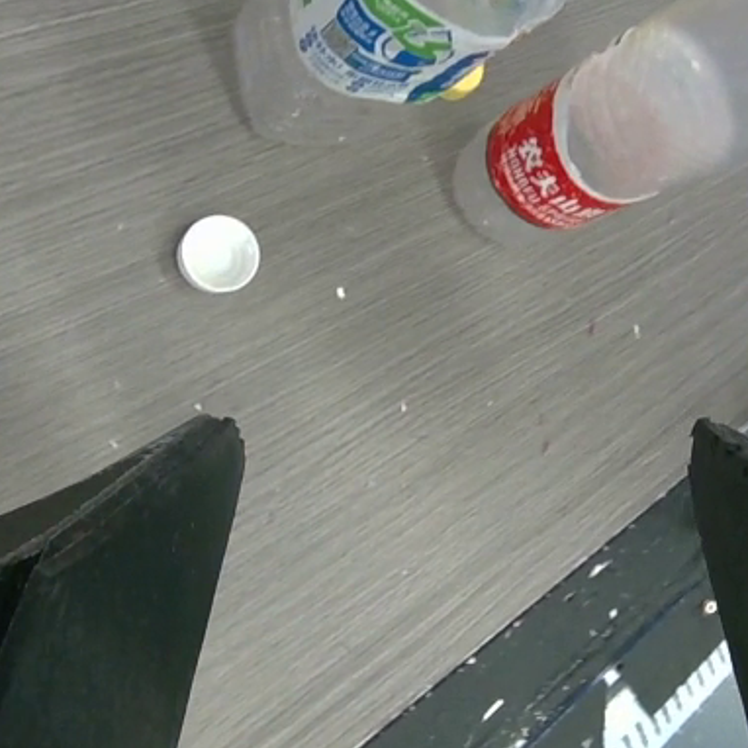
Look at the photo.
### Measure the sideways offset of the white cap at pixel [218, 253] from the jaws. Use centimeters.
left 10.2cm

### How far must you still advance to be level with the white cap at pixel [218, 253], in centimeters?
14.4cm

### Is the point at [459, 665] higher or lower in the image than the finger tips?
lower

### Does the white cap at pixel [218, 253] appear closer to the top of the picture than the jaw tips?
yes

